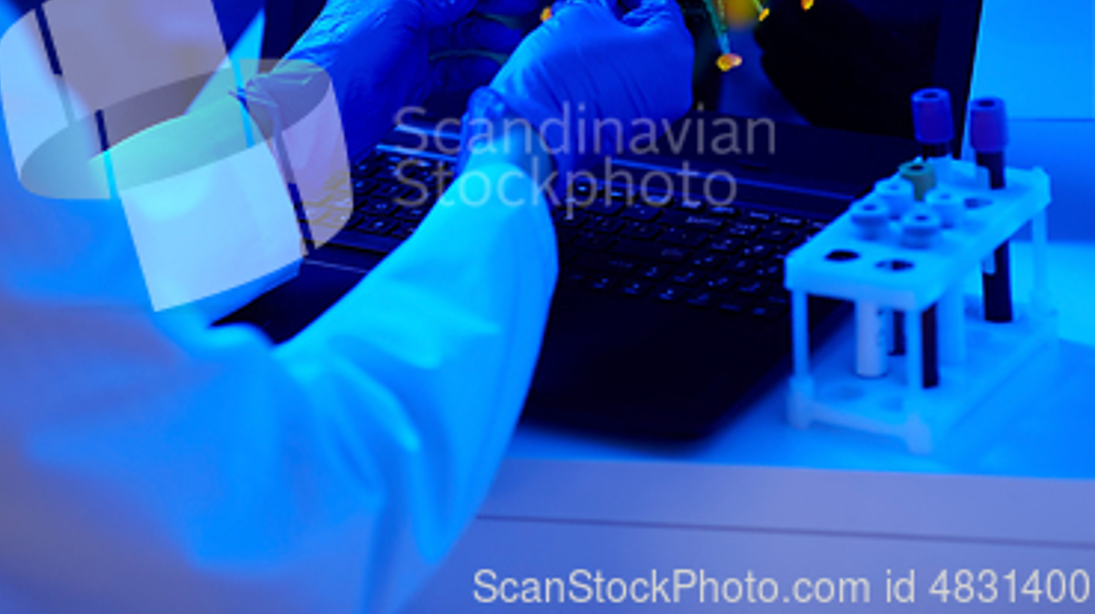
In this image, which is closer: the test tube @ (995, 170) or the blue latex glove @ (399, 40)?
The test tube

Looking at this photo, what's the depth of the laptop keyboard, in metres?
1.028 metres

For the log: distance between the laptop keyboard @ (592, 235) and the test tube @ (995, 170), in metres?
0.200 metres

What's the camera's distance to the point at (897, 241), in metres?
0.878 metres

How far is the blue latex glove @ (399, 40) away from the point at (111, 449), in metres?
0.407 metres

